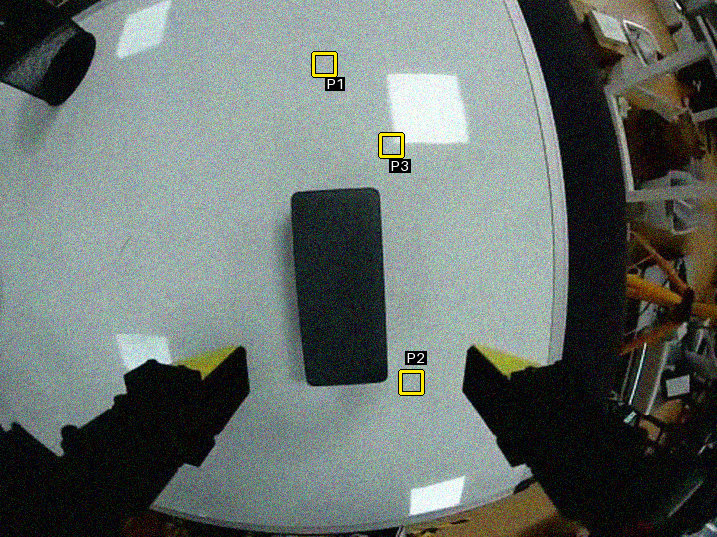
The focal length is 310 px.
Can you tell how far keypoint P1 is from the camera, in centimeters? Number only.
17.6
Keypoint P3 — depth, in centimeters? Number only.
18.8
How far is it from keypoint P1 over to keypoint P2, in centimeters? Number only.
23.6
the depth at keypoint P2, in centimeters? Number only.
21.3
